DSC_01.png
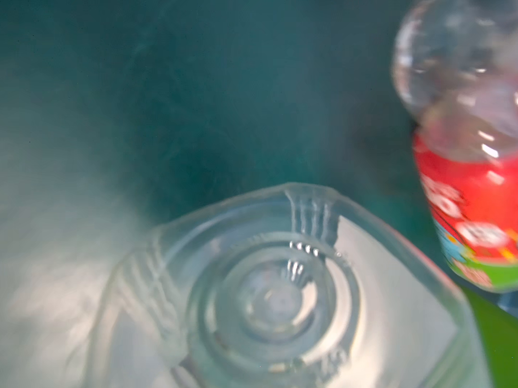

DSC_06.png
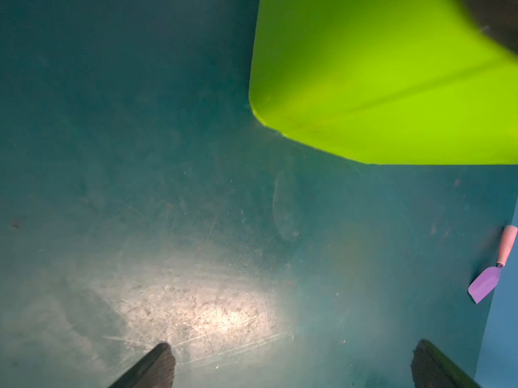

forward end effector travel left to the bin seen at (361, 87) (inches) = 3.7
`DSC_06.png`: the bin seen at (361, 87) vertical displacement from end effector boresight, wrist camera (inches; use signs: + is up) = 3.4
